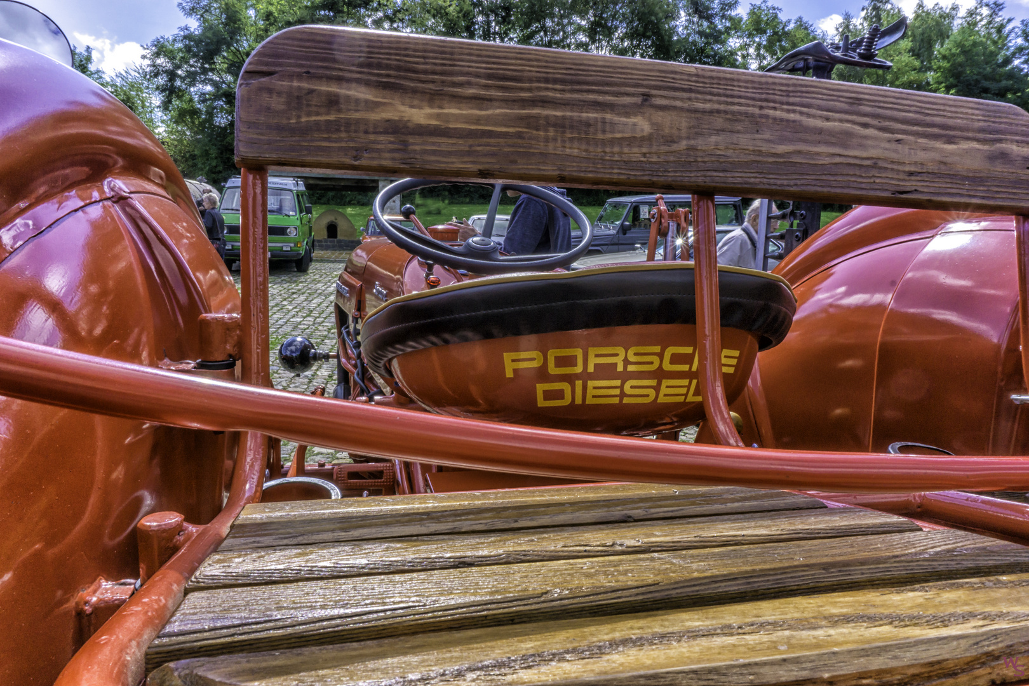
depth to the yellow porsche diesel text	33.8 in
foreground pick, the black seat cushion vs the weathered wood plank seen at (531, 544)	the weathered wood plank
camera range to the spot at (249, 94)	30.0 in
